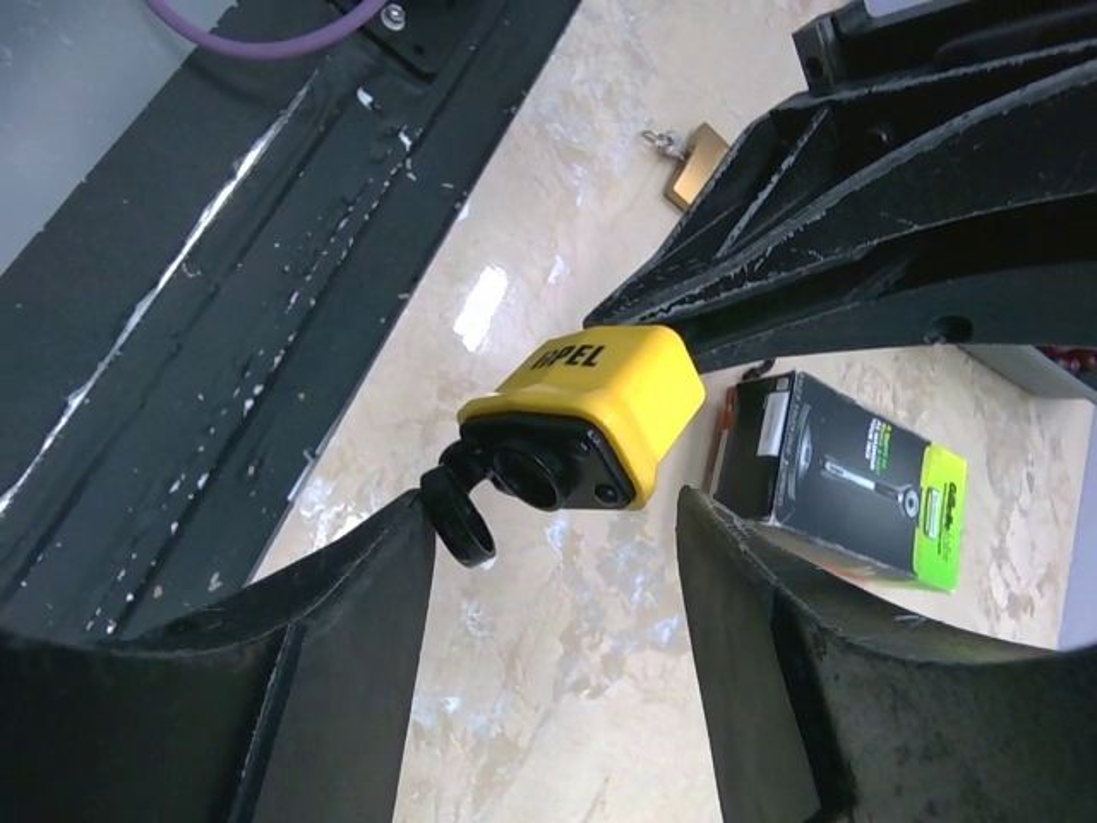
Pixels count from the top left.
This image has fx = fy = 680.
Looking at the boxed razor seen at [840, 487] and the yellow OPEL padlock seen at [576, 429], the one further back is the boxed razor.
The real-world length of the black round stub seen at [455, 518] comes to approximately 22 mm.
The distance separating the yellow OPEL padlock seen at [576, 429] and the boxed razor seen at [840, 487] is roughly 332 mm.
